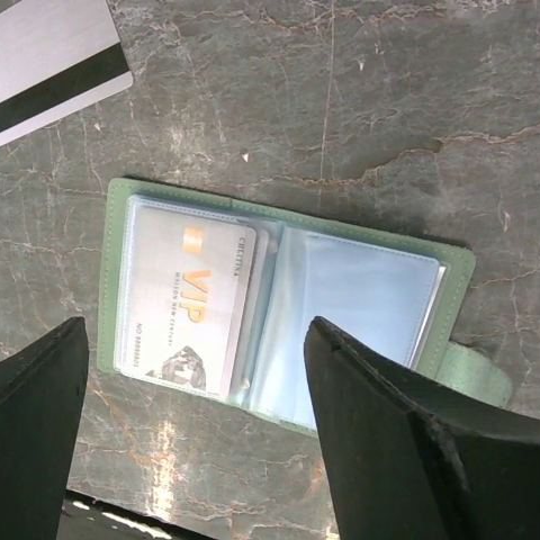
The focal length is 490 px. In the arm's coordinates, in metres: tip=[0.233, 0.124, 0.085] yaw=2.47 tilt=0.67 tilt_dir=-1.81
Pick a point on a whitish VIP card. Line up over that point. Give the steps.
Whitish VIP card: pixel (191, 250)
Spot straight below the gripper: (247, 266)
Error right in the picture: about -0.025 m
Error up in the picture: about 0.006 m
Picture right, in the arm's axes = (cos(yaw), sin(yaw)) = (cos(2.47), sin(2.47)) = (-0.783, 0.622)
Picture up, in the arm's axes = (-sin(yaw), cos(yaw)) = (-0.622, -0.783)
Move = error right * picture right + error up * picture up = -0.025 * (-0.783, 0.622) + 0.006 * (-0.622, -0.783) = (0.016, -0.020) m
Target = tip + move = (0.233, 0.124) + (0.016, -0.020) = (0.249, 0.104) m
Length of the move = sqrt(0.016^2 + (-0.020)^2) = 0.026 m
Already lined up (within 0.02 m)? 0.026 >= 0.02, so no
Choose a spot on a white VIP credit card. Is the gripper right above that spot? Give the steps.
White VIP credit card: pixel (43, 61)
Spot straight below the gripper: (247, 266)
Error right in the picture: about -0.101 m
Error up in the picture: about 0.088 m
Picture right, in the arm's axes = (cos(yaw), sin(yaw)) = (cos(2.47), sin(2.47)) = (-0.783, 0.622)
Picture up, in the arm's axes = (-sin(yaw), cos(yaw)) = (-0.622, -0.783)
Move = error right * picture right + error up * picture up = -0.101 * (-0.783, 0.622) + 0.088 * (-0.622, -0.783) = (0.024, -0.132) m
Target = tip + move = (0.233, 0.124) + (0.024, -0.132) = (0.257, -0.008) m
Length of the move = sqrt(0.024^2 + (-0.132)^2) = 0.134 m
Lined up (within 0.02 m)? 0.134 >= 0.02, so no
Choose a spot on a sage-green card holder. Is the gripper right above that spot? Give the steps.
Sage-green card holder: pixel (377, 280)
Spot straight below the gripper: (247, 266)
Error right in the picture: about 0.054 m
Error up in the picture: about -0.002 m
Picture right, in the arm's axes = (cos(yaw), sin(yaw)) = (cos(2.47), sin(2.47)) = (-0.783, 0.622)
Picture up, in the arm's axes = (-sin(yaw), cos(yaw)) = (-0.622, -0.783)
Move = error right * picture right + error up * picture up = 0.054 * (-0.783, 0.622) + (-0.002) * (-0.622, -0.783) = (-0.041, 0.035) m
Target = tip + move = (0.233, 0.124) + (-0.041, 0.035) = (0.192, 0.159) m
Length of the move = sqrt((-0.041)^2 + 0.035^2) = 0.054 m
Lined up (within 0.02 m)? 0.054 >= 0.02, so no
